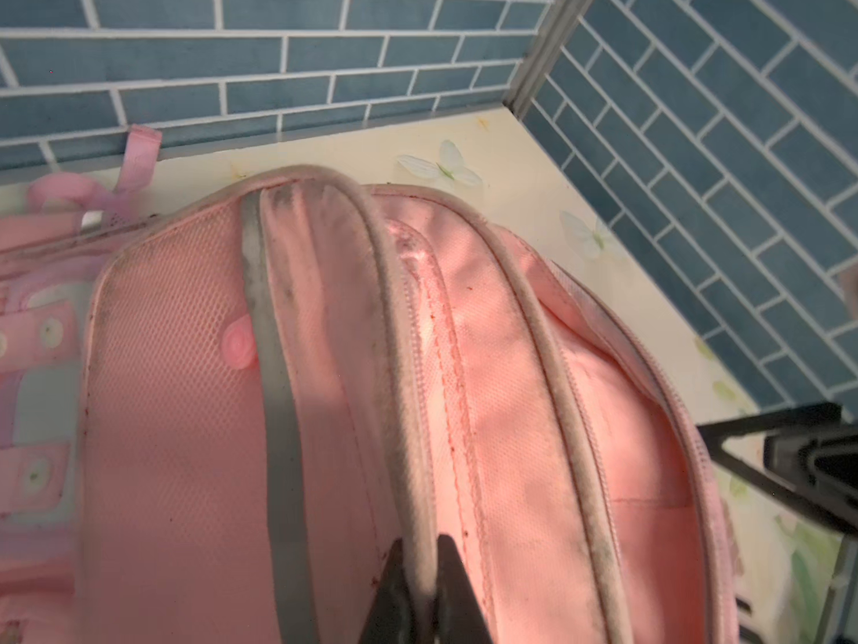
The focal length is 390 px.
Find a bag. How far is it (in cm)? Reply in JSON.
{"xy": [328, 415], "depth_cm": 11.6}
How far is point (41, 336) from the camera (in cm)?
22.3
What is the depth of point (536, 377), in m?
0.12
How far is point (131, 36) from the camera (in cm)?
31.3
